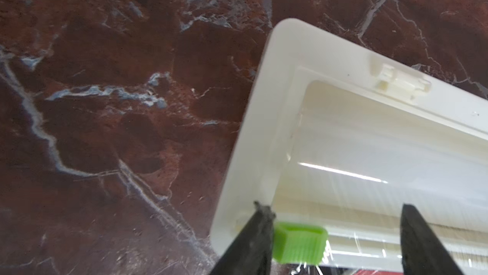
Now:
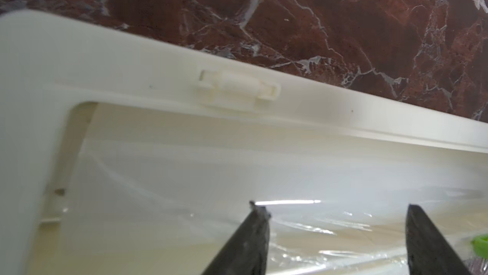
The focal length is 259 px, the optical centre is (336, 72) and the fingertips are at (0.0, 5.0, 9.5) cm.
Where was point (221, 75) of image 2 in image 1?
[394, 71]
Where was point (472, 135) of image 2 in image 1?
out of view
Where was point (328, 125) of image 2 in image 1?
[458, 123]
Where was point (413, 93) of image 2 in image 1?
out of view
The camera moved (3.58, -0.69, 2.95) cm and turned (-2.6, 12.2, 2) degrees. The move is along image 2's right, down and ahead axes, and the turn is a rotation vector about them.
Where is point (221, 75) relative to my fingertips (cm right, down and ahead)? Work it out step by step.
Same point in image 1: (394, 71)
Lens distortion: small
Corrected for the turn = (394, 71) rotated by (2.6, -12.2, -2) degrees = (338, 58)
Shift in x = 338 − 221 = 117 px
Pixels from centre = 338 − 336 = 2 px
Depth = (focal length × move right − pixels from centre × move ahead) ÷ shift = (259 × 3.58 − 2 × 2.95) ÷ 117 = (927.22 − 5.9) ÷ 117 = 921.32 ÷ 117 = 7.9 cm
Right of the camera = (x − centre x) × depth ÷ focal length = (221 − 336) × 7.9 ÷ 259 = -3.5 cm
Down from the camera = (y − centre y) × depth ÷ focal length = (75 − 72) × 7.9 ÷ 259 = 0.1 cm
Offset = (right, down, depth) − fingertips = (-3.5, 0.1, 7.9) − (0.0, 5.0, 9.5) = (-3.5, -4.9, -1.6) cm
Would the fingertips close on that exact spot? no
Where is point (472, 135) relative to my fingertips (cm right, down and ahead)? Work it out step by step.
Same point in image 1: out of view, so can't triangulate
Depth by eye ≈ 17.6 cm
Right of the camera ≈ 9.2 cm
Down from the camera ≈ 4.0 cm
Offset = (right, down, depth) − fingertips = (9.2, 4.0, 17.6) − (0.0, 5.0, 9.5) = (9.2, -1.0, 8.1) cm
Would the fingertips close on that exact spot? no
